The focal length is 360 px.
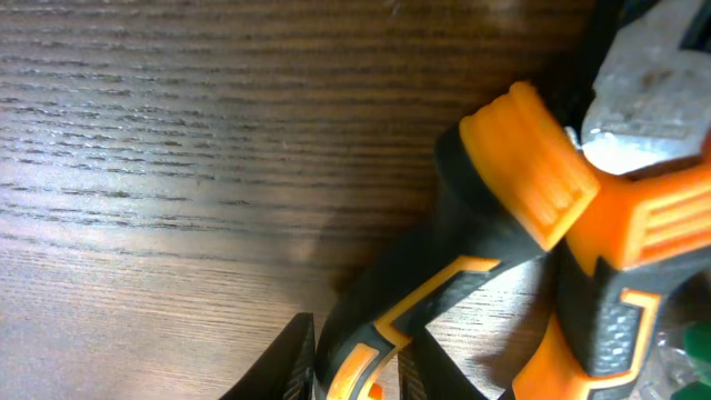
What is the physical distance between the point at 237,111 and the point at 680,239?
0.073m

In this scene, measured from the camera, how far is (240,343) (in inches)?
4.76

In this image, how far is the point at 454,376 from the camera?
62mm

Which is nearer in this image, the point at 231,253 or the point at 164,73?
the point at 164,73

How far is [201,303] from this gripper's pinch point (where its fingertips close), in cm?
4.8

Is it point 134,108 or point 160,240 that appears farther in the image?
point 160,240

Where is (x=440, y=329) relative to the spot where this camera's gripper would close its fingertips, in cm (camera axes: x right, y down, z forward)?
(2.5, 0.2, 0.6)

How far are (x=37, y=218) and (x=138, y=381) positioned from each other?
3.60 inches

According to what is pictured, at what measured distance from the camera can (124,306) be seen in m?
0.117

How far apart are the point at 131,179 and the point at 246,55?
0.044 m

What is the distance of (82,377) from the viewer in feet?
0.514

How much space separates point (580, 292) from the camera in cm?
6.1

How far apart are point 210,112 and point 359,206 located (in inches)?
1.39

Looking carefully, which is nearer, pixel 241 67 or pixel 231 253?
pixel 241 67

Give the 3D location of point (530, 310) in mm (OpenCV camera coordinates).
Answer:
(45, 28, 91)

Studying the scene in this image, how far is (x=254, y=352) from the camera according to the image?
123 mm

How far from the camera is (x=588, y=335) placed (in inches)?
2.48

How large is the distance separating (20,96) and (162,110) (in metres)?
0.031

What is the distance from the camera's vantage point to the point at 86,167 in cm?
8.3

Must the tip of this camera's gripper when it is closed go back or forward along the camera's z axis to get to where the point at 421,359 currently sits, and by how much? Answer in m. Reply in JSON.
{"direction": "back", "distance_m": 0.026}

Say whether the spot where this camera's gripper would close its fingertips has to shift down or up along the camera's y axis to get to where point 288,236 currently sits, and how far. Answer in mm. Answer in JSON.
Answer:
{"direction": "up", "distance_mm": 26}

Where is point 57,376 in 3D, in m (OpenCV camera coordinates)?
(-0.132, 0.079, 0.160)

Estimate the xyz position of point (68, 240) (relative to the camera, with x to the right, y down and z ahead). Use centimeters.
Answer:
(-8.0, 1.2, 10.0)

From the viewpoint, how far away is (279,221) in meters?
0.084
